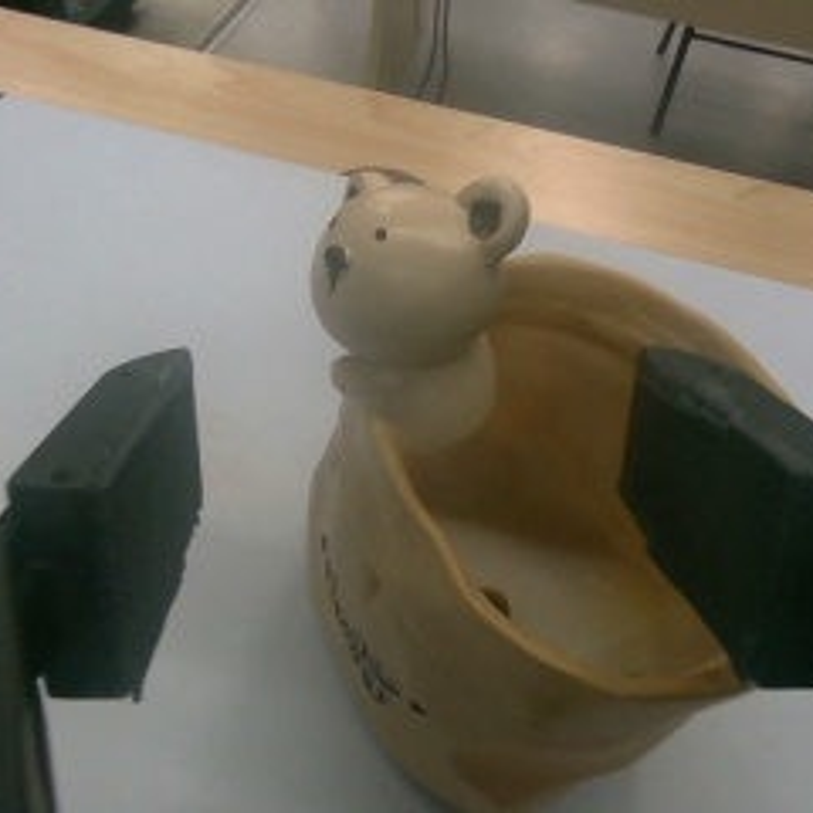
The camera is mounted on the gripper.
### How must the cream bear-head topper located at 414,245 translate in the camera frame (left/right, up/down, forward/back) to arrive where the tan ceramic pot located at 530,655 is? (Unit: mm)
14mm right, then 50mm down, then 4mm back.

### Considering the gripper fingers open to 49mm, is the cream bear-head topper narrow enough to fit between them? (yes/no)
Yes.

